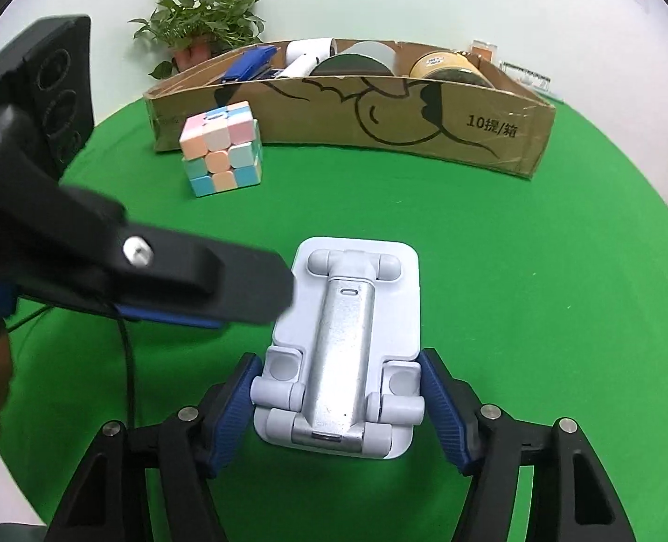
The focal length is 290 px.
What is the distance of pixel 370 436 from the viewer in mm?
84

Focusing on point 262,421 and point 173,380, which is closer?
point 262,421

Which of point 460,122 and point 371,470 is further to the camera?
point 460,122

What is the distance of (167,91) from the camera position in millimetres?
257

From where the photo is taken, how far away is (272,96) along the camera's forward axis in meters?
0.198

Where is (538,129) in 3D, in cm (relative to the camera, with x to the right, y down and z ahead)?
(16.1, -11.4, 16.4)

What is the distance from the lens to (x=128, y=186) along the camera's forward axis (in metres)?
0.243

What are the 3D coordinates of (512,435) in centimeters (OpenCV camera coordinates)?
(5.0, 4.5, 5.8)

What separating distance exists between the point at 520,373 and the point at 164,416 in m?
0.172

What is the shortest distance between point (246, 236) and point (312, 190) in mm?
62

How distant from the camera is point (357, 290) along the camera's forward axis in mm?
113

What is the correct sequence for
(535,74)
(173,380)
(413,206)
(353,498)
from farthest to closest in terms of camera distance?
(535,74), (413,206), (173,380), (353,498)

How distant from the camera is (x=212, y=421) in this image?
0.071m

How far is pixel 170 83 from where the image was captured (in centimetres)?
25.8

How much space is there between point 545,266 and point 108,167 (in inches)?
19.82

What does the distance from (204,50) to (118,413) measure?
103.0 centimetres

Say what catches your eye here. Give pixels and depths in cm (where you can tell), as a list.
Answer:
- black cable [128, 367]
- white roll [310, 58]: 23.5 cm
- pale grey folded phone stand [352, 320]: 10.5 cm
- blue stapler [249, 64]: 22.2 cm
- green table [525, 283]: 14.7 cm
- cardboard box [385, 120]: 20.1 cm

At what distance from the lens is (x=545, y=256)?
161mm
